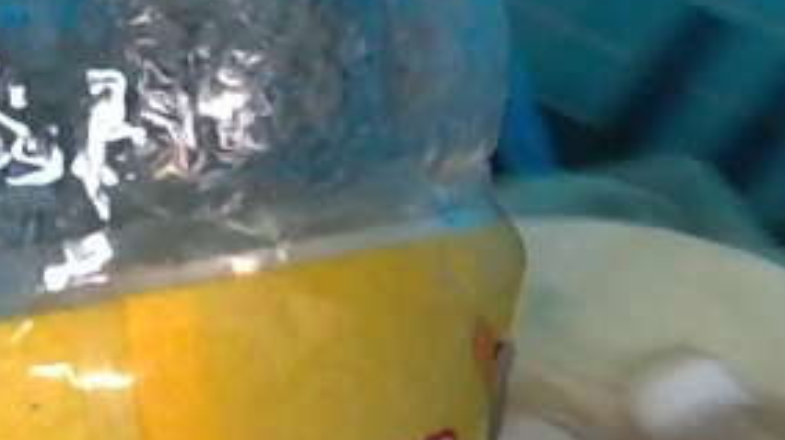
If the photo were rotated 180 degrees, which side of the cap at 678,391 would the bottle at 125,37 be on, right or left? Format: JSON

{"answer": "right"}

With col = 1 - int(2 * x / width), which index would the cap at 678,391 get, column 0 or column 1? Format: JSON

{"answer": "column 0"}

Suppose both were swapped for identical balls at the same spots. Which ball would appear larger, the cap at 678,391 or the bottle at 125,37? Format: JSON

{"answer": "the bottle"}

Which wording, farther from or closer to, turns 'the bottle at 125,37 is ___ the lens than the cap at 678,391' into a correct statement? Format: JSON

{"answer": "closer to"}

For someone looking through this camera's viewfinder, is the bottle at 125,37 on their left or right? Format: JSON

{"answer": "left"}

